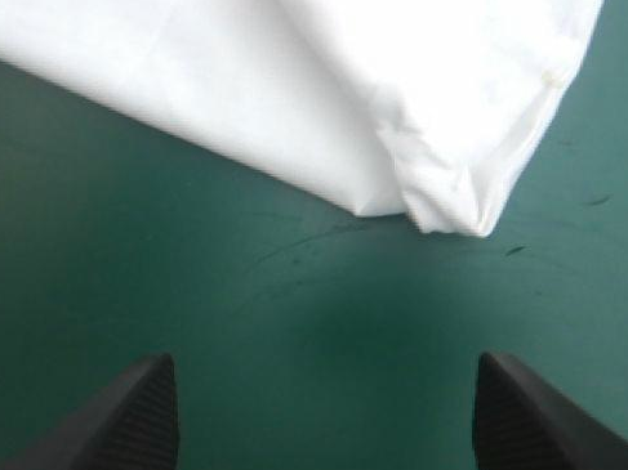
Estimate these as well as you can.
[INFO] estimated 3D distance, pixel (470,389) to pixel (526,3): 13 centimetres
[INFO] pixel (141,313)/pixel (133,419) farther from lens: pixel (141,313)
[INFO] pixel (141,313) ↔ pixel (133,419) distance: 15 centimetres
